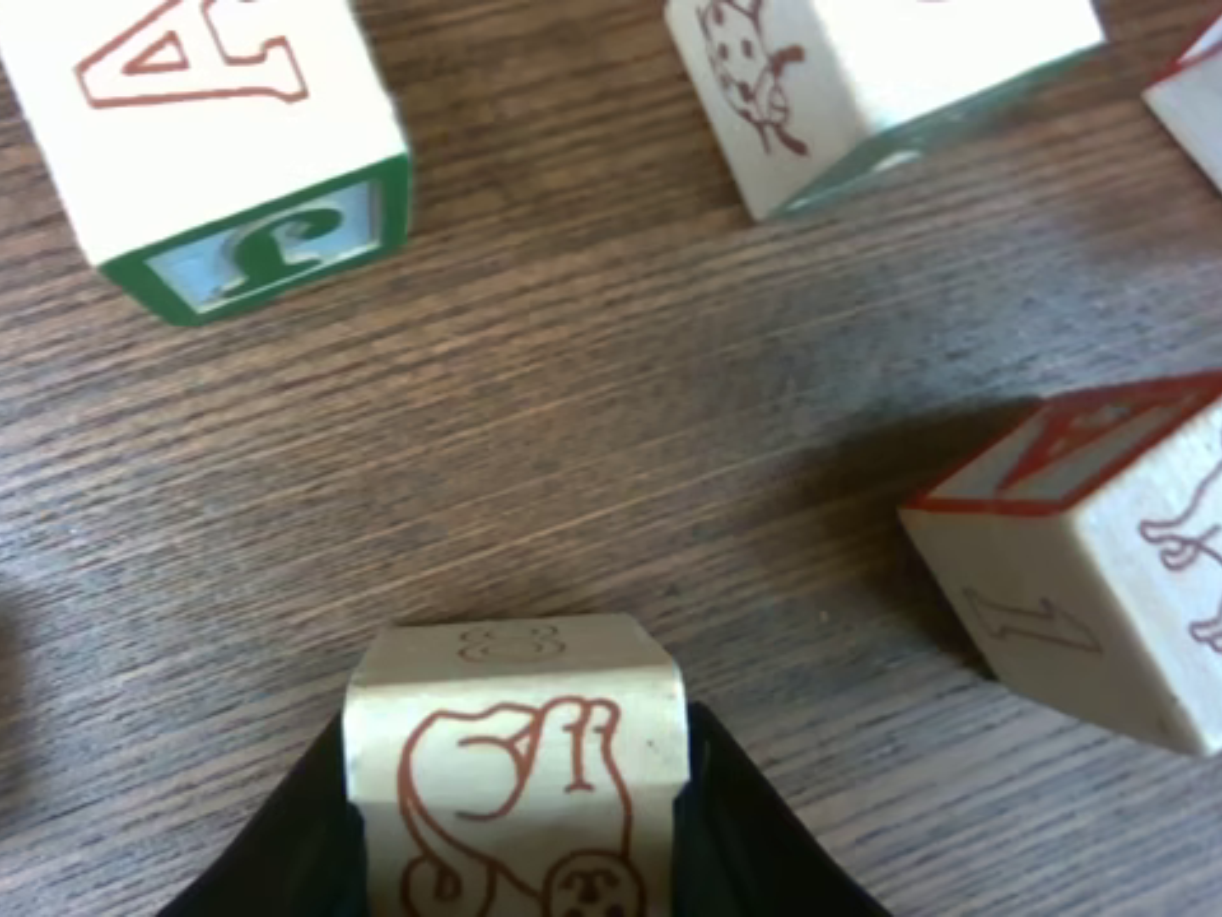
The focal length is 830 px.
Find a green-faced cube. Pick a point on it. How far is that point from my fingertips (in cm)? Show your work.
Where the fingertips would meet: at (524, 753), depth: about 9.5 cm
Green-faced cube: at (204, 103), depth: about 7.2 cm
Forward = object depth - fingertip depth = 7.2 - 9.5 = -2.3 cm
Right of the fingertips: about -2.8 cm
Down from the fingertips: about -6.5 cm
Total distance = sqrt(forward^2 + right^2 + down^2) = sqrt((-2.3)^2 + (-2.8)^2 + (-6.5)^2) = 7.4 cm
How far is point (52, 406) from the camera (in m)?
0.099
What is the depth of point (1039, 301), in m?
0.116
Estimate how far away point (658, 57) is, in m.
0.110
